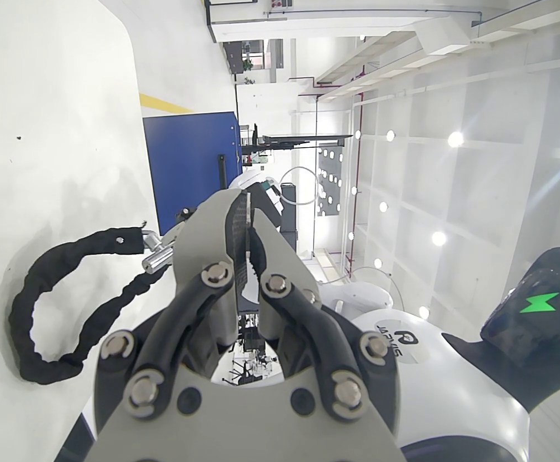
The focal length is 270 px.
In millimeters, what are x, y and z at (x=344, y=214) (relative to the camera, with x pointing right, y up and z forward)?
(1732, 467, 7444)

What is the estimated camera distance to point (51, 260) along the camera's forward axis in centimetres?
25.1

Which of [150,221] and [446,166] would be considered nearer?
[150,221]

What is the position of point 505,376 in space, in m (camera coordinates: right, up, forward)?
(0.350, -0.227, 0.436)

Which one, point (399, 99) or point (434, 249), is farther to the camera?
point (399, 99)

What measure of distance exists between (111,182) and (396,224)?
6.090 m

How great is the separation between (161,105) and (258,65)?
204.71 inches

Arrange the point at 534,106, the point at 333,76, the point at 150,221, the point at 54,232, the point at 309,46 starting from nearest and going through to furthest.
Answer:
the point at 54,232, the point at 150,221, the point at 534,106, the point at 309,46, the point at 333,76

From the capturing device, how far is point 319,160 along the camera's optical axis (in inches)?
277.75

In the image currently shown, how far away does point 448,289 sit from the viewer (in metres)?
4.890

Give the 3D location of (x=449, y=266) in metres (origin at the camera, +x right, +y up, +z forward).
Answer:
(2.903, -0.599, 4.844)

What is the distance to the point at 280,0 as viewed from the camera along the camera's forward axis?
421.5cm

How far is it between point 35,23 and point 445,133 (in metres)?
5.664

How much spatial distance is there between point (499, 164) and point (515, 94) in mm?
967

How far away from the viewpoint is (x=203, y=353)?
0.282 feet

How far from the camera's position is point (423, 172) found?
17.253ft

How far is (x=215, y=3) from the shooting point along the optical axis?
4.414 meters

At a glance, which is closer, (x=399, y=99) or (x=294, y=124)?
(x=399, y=99)

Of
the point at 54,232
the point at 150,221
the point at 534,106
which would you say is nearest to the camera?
the point at 54,232

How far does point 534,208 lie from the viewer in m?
3.625

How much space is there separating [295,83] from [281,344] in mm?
7828

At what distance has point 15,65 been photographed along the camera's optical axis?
8.97 inches

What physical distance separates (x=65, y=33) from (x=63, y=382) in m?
0.468
